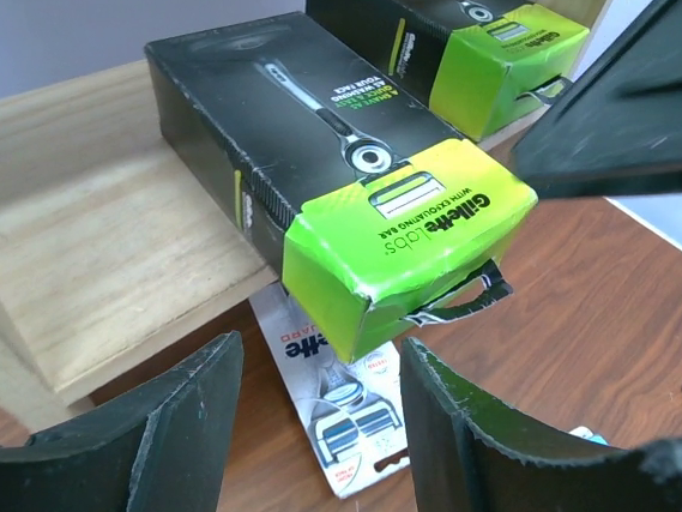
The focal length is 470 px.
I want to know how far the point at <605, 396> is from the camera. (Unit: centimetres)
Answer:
43.7 cm
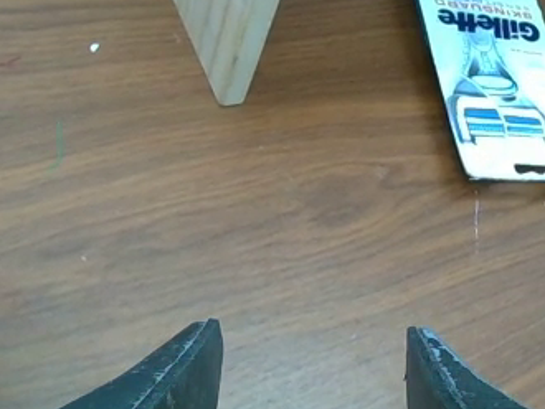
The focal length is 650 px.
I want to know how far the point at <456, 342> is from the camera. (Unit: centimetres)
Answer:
33.8 cm
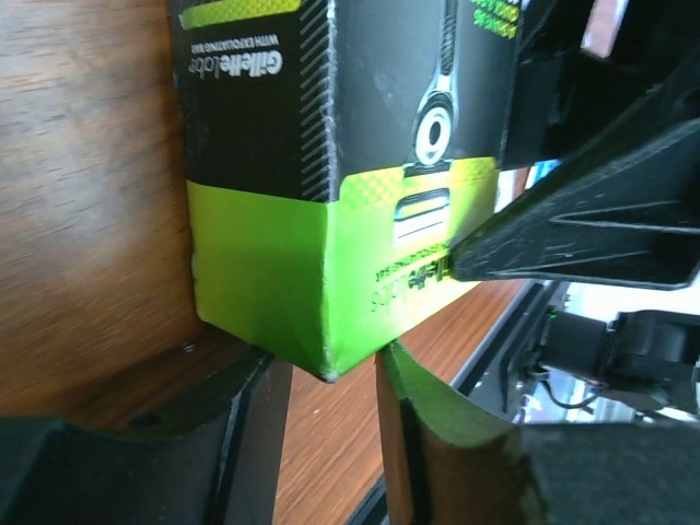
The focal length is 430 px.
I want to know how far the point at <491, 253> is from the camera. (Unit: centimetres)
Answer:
14.2 cm
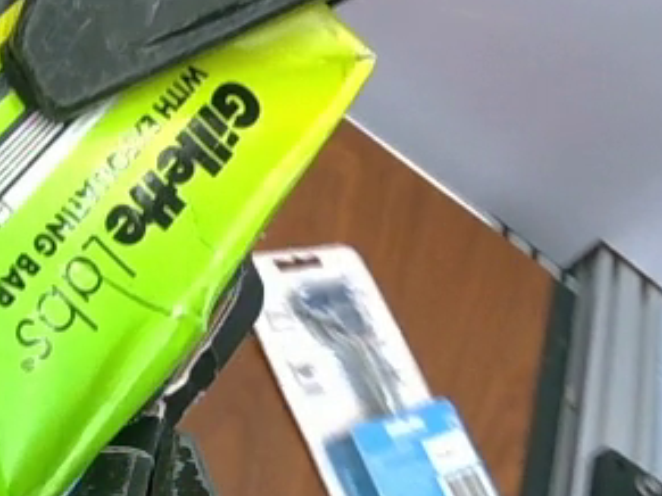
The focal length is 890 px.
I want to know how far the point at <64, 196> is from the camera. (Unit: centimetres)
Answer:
10.9 cm
